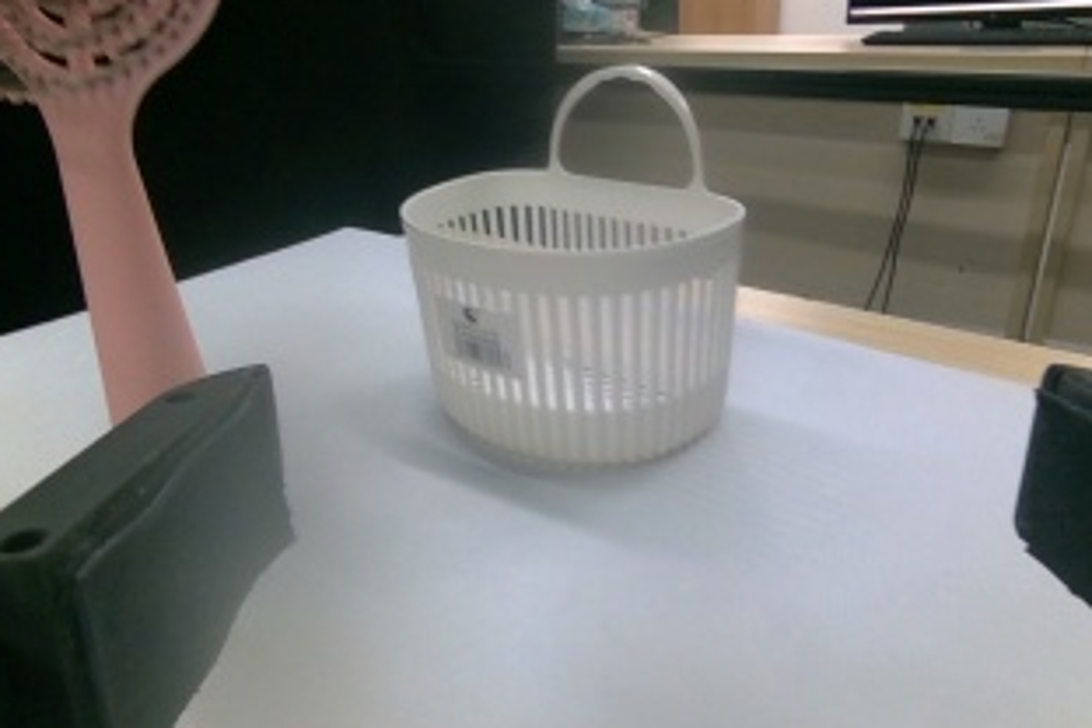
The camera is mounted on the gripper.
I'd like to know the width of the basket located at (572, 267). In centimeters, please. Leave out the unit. 13.9
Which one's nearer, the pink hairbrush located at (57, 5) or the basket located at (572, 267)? pink hairbrush
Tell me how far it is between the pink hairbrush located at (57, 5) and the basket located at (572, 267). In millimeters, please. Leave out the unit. 169
